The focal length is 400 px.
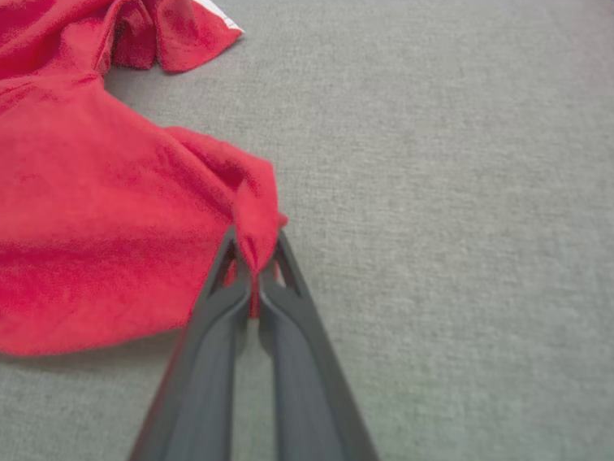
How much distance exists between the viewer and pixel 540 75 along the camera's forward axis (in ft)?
0.685

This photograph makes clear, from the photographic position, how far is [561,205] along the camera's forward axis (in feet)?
0.509

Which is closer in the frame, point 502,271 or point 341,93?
point 502,271

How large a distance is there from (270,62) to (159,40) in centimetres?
6.1

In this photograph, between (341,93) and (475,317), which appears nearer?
(475,317)

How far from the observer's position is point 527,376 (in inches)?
4.68

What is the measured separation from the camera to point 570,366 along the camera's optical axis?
120 millimetres

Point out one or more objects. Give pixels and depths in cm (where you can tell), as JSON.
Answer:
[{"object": "pinched fabric", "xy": [257, 215]}, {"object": "shorts", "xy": [7, 169], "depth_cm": 14.8}]

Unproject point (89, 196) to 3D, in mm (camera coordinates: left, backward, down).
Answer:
(82, -142, -13)

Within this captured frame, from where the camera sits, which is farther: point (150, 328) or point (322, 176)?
point (322, 176)

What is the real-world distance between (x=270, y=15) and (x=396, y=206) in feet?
0.574

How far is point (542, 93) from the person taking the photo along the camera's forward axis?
0.200m

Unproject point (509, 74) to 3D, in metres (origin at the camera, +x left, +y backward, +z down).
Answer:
(-0.099, -0.209, -0.077)

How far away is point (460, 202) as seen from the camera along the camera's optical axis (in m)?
0.156

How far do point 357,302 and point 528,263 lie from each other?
5.9cm

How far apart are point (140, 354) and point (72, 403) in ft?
0.081

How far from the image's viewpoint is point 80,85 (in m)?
0.162

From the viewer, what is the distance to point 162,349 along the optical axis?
0.410 feet
